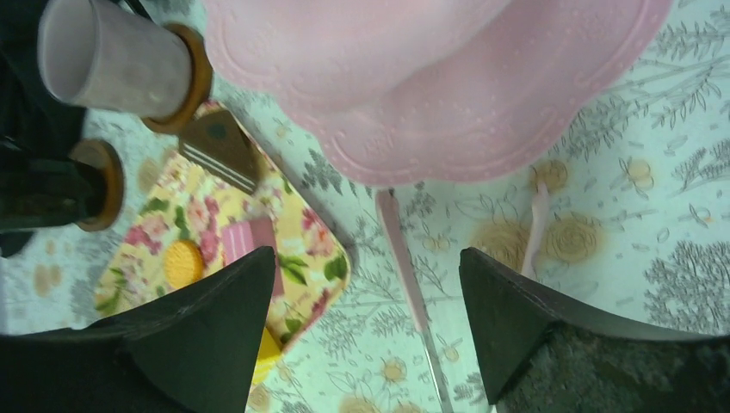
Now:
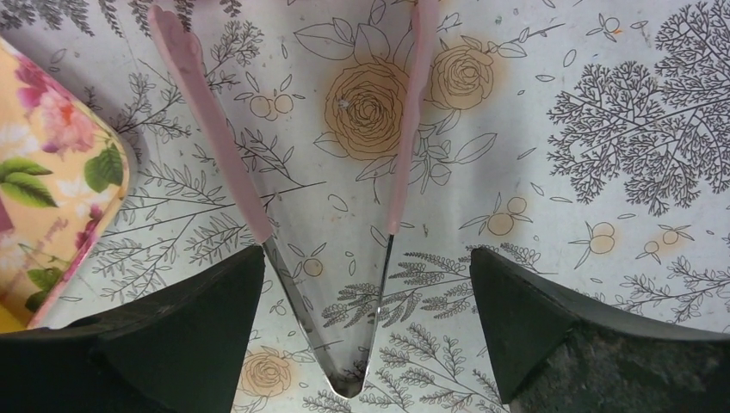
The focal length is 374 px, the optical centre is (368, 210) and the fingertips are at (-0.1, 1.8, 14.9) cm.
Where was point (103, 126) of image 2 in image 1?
[338, 243]
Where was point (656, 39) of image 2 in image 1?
out of view
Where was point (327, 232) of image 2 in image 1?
[463, 332]
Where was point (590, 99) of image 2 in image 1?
[684, 267]
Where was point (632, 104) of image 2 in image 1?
[727, 276]
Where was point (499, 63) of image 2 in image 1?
[601, 233]
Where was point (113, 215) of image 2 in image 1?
[338, 296]
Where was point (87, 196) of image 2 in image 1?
[323, 282]
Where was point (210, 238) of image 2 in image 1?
[386, 320]
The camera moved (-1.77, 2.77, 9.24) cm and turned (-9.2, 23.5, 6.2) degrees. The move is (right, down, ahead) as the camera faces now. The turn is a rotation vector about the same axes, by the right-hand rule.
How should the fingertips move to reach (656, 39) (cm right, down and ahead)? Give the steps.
Match in image 1: out of view, so can't triangulate
Depth by eye ≈ 15.1 cm
Right of the camera ≈ 11.8 cm
Down from the camera ≈ -7.0 cm
From the fingertips = (right, down, depth) − fingertips = (11.8, -7.0, 15.1) − (-0.1, 1.8, 14.9) = (11.9, -8.8, 0.2) cm
Between the fingers? no
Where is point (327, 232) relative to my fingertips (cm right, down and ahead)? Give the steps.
Match in image 1: (463, 332)
Lens distortion: small
With the camera's turn undone = (463, 332) rotated by (9.2, -23.5, -6.2) degrees = (315, 264)
Disparity in y = 264 − 232 = 32 px
Pixels from centre = 264 − 210 = 54 px
Depth = (focal length × move down − pixels from centre × move ahead) ÷ disparity = (374 × 2.77 − 54 × 9.24) ÷ 32 = (1035.98 − 498.96) ÷ 32 = 537.02 ÷ 32 = 16.8 cm
Right of the camera = (x − centre x) × depth ÷ focal length = (327 − 368) × 16.8 ÷ 374 = -1.8 cm
Down from the camera = (y − centre y) × depth ÷ focal length = (232 − 210) × 16.8 ÷ 374 = 1.0 cm
From the fingertips = (right, down, depth) − fingertips = (-1.8, 1.0, 16.8) − (-0.1, 1.8, 14.9) = (-1.7, -0.8, 1.9) cm
Between the fingers? no
